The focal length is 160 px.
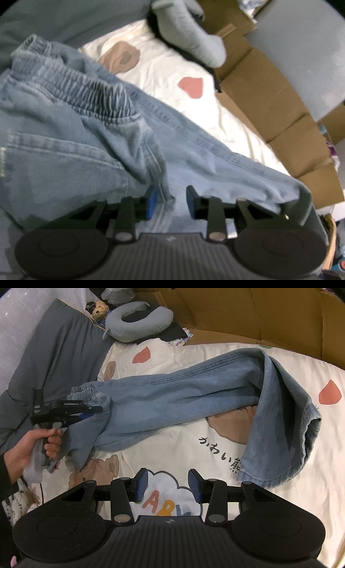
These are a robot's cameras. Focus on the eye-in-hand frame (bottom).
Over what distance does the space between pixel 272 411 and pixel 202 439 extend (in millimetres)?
148

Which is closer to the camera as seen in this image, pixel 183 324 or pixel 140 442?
pixel 140 442

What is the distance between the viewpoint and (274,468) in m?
0.19

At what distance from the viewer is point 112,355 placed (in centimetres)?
60.1

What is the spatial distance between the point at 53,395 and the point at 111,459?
0.47m

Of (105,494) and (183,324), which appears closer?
(105,494)

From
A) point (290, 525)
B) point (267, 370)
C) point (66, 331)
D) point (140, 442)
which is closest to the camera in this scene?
point (290, 525)

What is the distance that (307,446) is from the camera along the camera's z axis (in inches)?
4.61

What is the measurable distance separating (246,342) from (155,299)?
1.448 ft

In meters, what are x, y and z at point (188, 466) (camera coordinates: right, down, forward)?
(0.032, 0.064, 0.292)

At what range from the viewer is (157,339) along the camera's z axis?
50.8cm

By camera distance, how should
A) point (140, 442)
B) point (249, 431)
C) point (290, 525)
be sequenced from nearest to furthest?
point (290, 525)
point (249, 431)
point (140, 442)

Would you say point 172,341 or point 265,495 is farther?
point 172,341

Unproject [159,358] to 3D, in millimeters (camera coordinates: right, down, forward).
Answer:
(-41, -253, 496)

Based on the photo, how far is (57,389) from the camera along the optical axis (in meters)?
0.55

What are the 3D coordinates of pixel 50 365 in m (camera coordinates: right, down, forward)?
(-0.525, -0.288, 0.489)

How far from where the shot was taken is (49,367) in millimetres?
489

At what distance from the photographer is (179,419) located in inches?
13.16

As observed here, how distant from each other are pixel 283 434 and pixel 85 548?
24.2 cm

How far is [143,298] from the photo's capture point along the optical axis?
0.54m

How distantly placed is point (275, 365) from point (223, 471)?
0.642 feet

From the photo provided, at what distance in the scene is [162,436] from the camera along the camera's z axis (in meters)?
0.35

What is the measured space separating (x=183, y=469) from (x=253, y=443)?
0.460 feet
